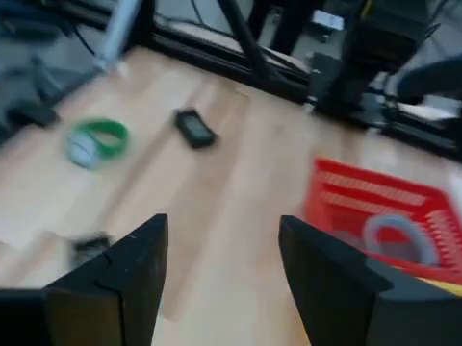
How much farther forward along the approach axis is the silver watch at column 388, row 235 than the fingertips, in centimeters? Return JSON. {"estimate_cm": 18.3}
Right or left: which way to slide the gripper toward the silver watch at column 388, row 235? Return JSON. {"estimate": "right"}
